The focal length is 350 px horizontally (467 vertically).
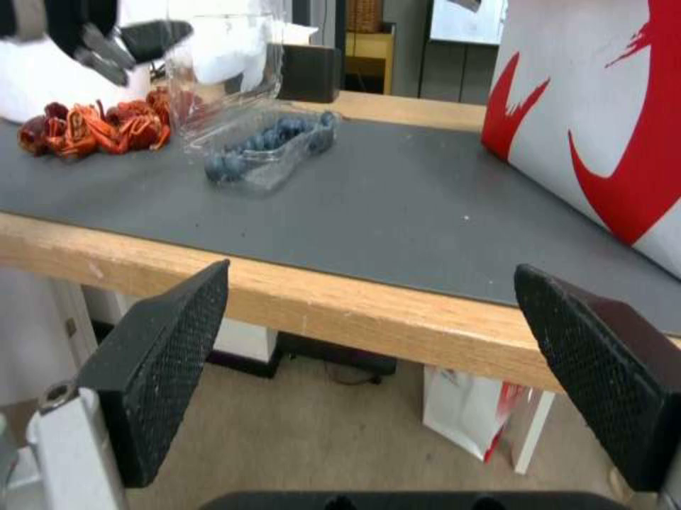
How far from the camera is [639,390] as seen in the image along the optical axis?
0.071 meters

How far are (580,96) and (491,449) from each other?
0.907m

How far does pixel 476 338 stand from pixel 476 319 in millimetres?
12

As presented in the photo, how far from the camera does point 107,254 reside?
0.243 meters

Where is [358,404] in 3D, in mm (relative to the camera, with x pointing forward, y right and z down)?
(1144, 57, 368)

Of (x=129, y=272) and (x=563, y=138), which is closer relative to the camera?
(x=129, y=272)

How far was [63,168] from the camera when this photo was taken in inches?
13.97

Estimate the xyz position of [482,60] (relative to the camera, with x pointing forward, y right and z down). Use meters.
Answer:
(2.446, 1.008, -1.062)

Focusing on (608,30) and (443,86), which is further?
(443,86)

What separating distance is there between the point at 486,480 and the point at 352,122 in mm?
859

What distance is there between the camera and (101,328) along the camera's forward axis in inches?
48.70

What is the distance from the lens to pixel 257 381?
1.200 metres

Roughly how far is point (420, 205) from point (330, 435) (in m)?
0.858

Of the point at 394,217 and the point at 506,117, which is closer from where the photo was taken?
the point at 394,217

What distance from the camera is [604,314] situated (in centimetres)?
8.6

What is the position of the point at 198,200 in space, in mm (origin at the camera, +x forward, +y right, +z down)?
(311, -130, -39)

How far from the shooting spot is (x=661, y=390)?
68 mm

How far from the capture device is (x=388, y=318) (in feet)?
0.680

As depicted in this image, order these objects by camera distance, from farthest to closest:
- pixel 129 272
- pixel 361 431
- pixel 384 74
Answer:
pixel 384 74 > pixel 361 431 > pixel 129 272

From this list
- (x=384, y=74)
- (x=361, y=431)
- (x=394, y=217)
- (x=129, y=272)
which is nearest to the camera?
(x=129, y=272)

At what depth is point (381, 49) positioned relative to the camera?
84.48 inches

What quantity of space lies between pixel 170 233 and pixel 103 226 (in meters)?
0.056

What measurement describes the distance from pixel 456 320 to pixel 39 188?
1.230 feet
